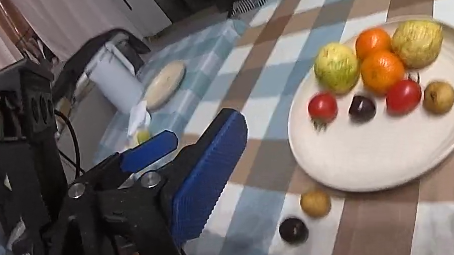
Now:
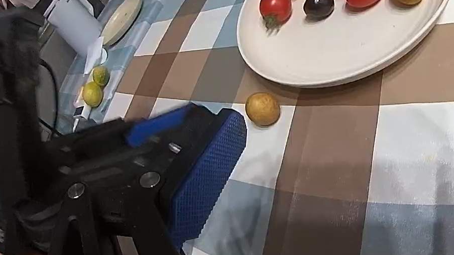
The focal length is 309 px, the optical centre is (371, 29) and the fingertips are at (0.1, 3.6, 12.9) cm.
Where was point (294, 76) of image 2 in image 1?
[341, 179]
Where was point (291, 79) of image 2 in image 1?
[339, 182]
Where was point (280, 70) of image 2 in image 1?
[329, 172]
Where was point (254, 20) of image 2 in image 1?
[303, 119]
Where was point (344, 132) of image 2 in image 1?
[387, 228]
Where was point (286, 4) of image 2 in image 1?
[332, 106]
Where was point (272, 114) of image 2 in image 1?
[323, 209]
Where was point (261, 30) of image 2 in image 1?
[310, 130]
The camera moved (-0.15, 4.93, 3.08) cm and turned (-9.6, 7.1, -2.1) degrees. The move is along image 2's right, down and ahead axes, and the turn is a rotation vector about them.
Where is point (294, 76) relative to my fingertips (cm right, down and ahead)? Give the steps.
Match in image 1: (341, 179)
Lens distortion: too large to triangulate
Depth ≈ 23.6 cm
Right of the camera ≈ -6.1 cm
Down from the camera ≈ 3.7 cm
From the fingertips = (right, down, depth) - fingertips = (-6.1, 3.7, 23.6) - (0.1, 3.6, 12.9) = (-6.2, 0.1, 10.7) cm
Between the fingers? no
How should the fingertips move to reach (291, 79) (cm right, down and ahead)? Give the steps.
Match in image 1: (339, 182)
Lens distortion: too large to triangulate
Depth ≈ 23.2 cm
Right of the camera ≈ -6.3 cm
Down from the camera ≈ 3.9 cm
From the fingertips = (right, down, depth) - fingertips = (-6.3, 3.9, 23.2) - (0.1, 3.6, 12.9) = (-6.4, 0.3, 10.3) cm
Between the fingers? no
